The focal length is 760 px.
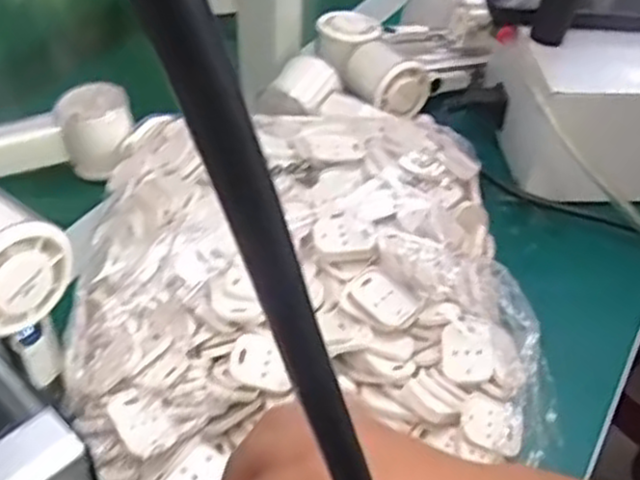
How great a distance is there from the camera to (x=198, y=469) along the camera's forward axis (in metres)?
0.410

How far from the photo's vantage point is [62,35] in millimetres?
1081

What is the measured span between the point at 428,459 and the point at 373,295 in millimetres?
130

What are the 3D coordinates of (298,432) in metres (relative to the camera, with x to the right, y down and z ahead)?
(-0.010, 0.089, 0.349)

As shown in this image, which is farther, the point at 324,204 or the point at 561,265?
the point at 561,265

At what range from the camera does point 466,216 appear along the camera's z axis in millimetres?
519

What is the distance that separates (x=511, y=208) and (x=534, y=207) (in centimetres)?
1.7

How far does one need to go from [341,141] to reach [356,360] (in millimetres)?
172

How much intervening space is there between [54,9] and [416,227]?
78.1 cm

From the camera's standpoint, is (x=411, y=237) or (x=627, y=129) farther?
(x=627, y=129)

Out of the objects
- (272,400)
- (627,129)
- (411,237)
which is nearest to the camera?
(272,400)

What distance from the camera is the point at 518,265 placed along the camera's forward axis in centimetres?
60.2

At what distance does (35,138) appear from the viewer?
1.874 ft

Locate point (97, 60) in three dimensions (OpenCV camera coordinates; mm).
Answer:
(-334, -270, 1142)

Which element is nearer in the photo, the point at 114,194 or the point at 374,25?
the point at 114,194

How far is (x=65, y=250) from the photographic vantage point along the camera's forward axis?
359mm

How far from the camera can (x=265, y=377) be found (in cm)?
43.0

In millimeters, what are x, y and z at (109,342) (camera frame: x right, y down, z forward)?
(-122, 60, 441)

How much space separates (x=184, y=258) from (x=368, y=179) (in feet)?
0.452

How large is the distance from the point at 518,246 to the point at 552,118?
0.376ft

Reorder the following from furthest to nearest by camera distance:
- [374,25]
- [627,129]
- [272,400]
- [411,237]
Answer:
[374,25]
[627,129]
[411,237]
[272,400]

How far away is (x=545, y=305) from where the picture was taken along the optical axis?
0.609 metres

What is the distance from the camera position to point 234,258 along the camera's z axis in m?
0.470
